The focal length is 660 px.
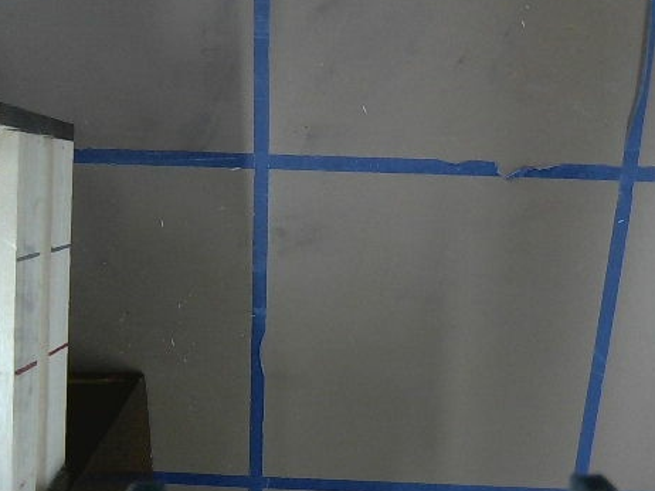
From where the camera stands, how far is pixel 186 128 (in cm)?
42.5

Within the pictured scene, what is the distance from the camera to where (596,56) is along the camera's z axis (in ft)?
1.354

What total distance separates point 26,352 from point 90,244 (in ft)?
0.506

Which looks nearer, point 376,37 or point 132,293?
point 376,37

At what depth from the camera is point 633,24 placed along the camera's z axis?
408 millimetres

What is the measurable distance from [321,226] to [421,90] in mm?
109

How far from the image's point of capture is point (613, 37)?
0.410 meters

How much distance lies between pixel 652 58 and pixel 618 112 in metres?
0.037

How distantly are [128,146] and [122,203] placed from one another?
0.038 metres

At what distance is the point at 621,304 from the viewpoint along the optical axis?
45.2 centimetres

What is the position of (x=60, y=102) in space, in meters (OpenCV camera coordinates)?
(-0.172, -0.092, 0.422)

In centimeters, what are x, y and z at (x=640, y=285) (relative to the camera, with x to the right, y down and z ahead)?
(21.1, 2.7, 44.8)

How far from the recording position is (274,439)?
1.571 ft

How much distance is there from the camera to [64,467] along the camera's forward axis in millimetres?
354

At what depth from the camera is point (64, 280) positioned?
1.115ft

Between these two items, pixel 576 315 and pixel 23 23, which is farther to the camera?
pixel 576 315

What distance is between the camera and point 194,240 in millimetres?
443

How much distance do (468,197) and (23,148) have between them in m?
0.270

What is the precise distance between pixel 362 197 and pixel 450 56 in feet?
0.342

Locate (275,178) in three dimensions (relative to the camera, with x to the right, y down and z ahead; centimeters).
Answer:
(-3.4, -4.4, 43.3)

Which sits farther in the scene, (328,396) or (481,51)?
(328,396)

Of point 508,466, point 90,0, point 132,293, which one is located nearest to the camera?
point 90,0

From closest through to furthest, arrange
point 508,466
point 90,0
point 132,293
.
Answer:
point 90,0, point 132,293, point 508,466
